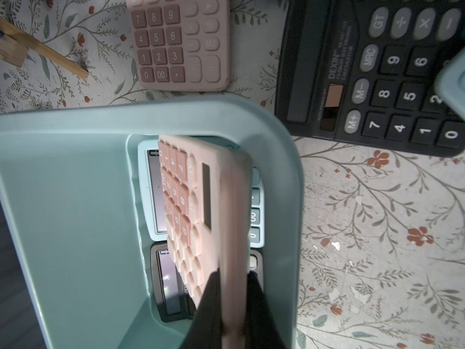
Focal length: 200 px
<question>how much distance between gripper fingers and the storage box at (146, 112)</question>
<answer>8.3 cm.</answer>
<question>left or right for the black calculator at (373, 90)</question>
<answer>Right.</answer>
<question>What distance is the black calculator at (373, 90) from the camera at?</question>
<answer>14.9 cm.</answer>
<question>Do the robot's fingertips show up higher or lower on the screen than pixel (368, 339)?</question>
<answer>Higher.</answer>
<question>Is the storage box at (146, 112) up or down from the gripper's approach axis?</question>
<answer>Up.</answer>
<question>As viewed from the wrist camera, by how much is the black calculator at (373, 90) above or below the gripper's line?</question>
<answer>Up by 7.2 cm.</answer>
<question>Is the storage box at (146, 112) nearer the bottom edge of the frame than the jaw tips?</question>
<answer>No.</answer>
